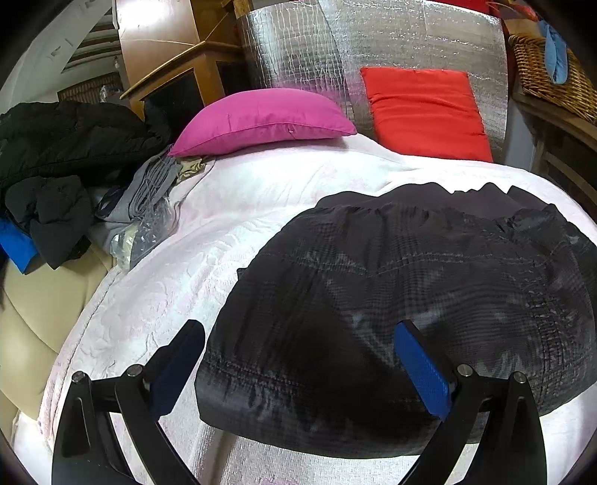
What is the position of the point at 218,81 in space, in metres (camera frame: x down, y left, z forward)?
(-0.586, 0.264, 0.567)

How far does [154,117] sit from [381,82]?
0.740 metres

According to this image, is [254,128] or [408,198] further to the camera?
[254,128]

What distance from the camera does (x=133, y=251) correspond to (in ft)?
1.270

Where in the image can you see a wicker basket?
(552, 82)

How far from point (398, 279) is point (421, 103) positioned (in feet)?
2.233

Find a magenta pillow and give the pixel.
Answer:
(261, 119)

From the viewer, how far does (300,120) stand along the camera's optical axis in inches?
14.28

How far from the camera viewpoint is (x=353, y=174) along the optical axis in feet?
1.327

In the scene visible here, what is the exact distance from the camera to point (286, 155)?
0.436 m

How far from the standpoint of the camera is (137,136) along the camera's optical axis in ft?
1.289

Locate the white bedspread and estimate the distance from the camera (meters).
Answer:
[231, 231], 0.380 meters

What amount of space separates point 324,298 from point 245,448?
0.469 feet

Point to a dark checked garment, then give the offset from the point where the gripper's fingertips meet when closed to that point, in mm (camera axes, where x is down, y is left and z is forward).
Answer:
(410, 299), offset (-6, -78, 10)

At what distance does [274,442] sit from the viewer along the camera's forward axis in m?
0.105

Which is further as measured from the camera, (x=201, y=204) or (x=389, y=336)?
(x=201, y=204)

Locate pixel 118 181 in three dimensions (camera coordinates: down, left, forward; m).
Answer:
(-0.174, 0.417, 0.392)

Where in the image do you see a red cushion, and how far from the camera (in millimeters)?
(425, 112), 511 millimeters

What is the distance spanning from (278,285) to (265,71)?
2.852 ft

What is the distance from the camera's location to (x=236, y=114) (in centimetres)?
38.9

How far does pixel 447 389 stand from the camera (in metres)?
0.055

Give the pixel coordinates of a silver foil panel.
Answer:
(373, 45)

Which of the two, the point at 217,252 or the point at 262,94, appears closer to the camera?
the point at 217,252
